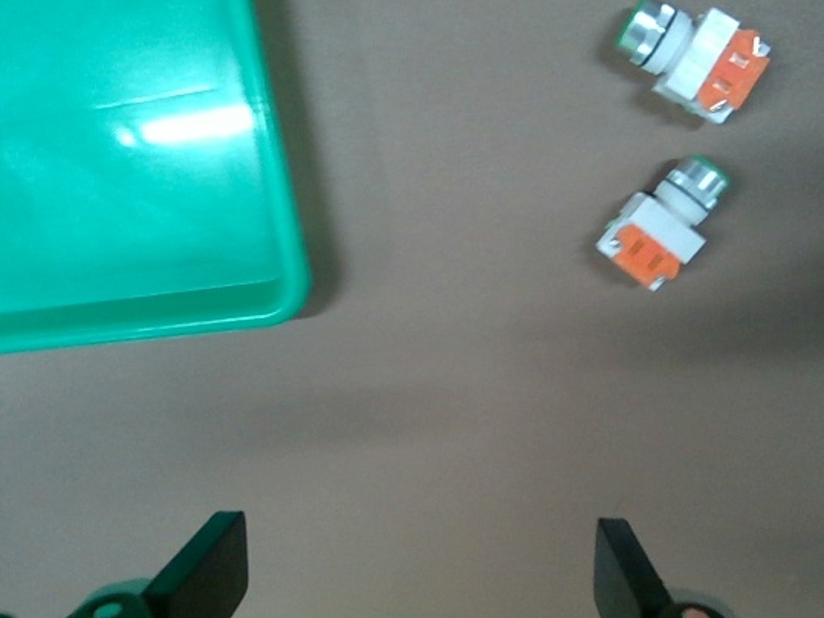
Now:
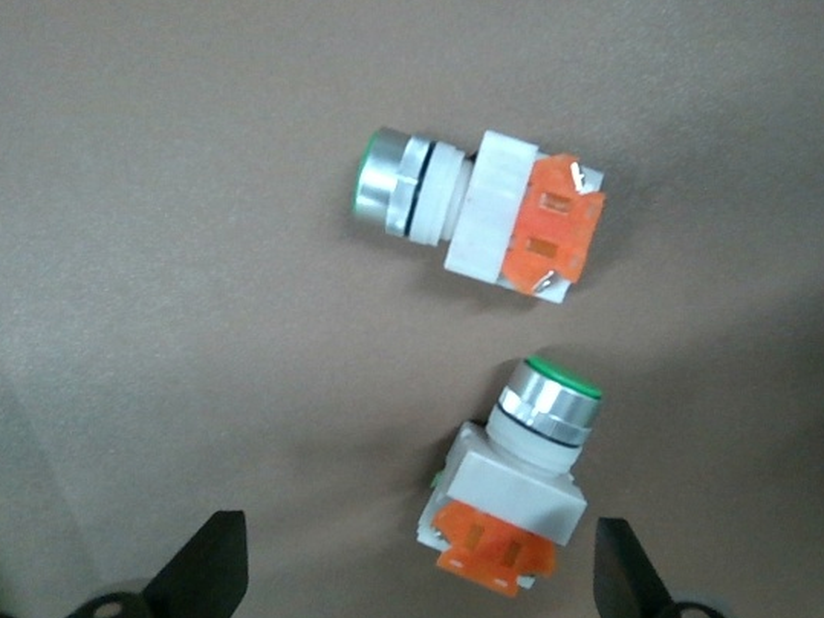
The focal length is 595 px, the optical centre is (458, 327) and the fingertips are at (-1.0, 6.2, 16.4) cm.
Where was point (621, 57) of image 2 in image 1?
out of view
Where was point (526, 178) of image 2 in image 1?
[727, 40]
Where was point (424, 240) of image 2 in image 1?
[651, 70]
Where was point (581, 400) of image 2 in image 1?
[719, 181]
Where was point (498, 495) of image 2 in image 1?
[657, 225]
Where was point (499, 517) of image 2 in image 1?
[654, 239]
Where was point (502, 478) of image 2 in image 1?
[662, 216]
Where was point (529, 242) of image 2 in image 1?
[718, 80]
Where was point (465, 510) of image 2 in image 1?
[636, 231]
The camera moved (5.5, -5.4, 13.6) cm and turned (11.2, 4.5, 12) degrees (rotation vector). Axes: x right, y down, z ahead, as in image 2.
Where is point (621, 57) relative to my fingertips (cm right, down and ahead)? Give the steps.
Same point in image 1: out of view, so can't triangulate
Estimated depth ≈ 17.2 cm
Right of the camera = (x - centre x) · depth / focal length = (621 - 458) · 17.2 / 595 = 4.7 cm
Down from the camera = (y - centre y) · depth / focal length = (57 - 327) · 17.2 / 595 = -7.8 cm
Offset = (right, down, depth) - fingertips = (4.7, -7.8, 17.2) - (-1.0, 6.2, 16.4) = (5.7, -14.0, 0.8) cm
Between the fingers? no
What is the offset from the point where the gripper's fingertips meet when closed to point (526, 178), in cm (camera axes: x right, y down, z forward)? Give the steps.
Same point in image 1: (727, 40)
Lens distortion: small
Without the rotation = (727, 40) rotated by (-11.2, -4.5, -12) degrees = (608, 139)
Shift in x = 608 - 526 = 82 px
Pixels from centre = 608 - 458 = 150 px
Depth = (focal length · move right - pixels from centre · move ahead) / shift = (595 · 5.5 - 150 · 13.6) / 82 = (3272.5 - 2040) / 82 = 1232.5 / 82 = 15.0 cm
Right of the camera = (x - centre x) · depth / focal length = (526 - 458) · 15.0 / 595 = 1.7 cm
Down from the camera = (y - centre y) · depth / focal length = (178 - 327) · 15.0 / 595 = -3.8 cm
Offset = (right, down, depth) - fingertips = (1.7, -3.8, 15.0) - (-1.0, 6.2, 16.4) = (2.7, -10.0, -1.4) cm
Between the fingers? no
